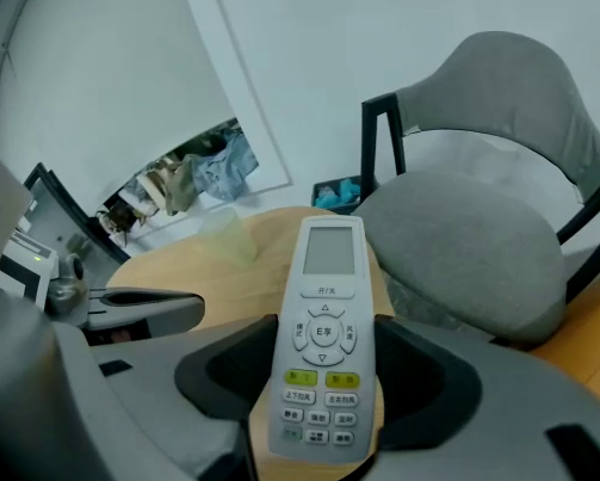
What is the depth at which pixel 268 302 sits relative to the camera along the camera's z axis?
28.7cm

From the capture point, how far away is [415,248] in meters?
0.254

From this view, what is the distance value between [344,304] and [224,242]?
0.251 metres

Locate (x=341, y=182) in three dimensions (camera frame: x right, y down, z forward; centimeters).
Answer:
(16.6, -23.8, 69.9)

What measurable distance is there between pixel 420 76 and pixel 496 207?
0.580 m

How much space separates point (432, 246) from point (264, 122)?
0.701m

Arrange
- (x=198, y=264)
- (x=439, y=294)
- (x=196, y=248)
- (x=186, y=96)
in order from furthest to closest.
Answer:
1. (x=186, y=96)
2. (x=196, y=248)
3. (x=198, y=264)
4. (x=439, y=294)

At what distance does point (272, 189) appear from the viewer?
86.5 cm

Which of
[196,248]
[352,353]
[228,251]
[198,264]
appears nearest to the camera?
[352,353]

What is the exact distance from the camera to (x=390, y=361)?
0.072 m

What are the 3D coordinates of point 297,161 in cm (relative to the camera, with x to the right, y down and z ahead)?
(-1.6, -34.2, 75.2)

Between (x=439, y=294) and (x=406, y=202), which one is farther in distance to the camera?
(x=406, y=202)

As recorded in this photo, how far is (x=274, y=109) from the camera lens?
59.1 centimetres

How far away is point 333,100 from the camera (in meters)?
0.554

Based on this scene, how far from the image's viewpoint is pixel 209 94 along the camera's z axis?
67.4 centimetres

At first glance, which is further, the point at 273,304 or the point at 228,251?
the point at 228,251

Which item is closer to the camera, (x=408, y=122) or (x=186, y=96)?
(x=408, y=122)

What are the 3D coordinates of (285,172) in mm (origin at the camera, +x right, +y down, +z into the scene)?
(-70, -305, 792)

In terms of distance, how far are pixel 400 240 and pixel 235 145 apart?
0.887 meters

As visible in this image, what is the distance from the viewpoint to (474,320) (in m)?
0.165

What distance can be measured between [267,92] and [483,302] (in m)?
0.817

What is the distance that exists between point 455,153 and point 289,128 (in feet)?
2.633

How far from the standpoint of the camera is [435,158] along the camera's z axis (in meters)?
0.674
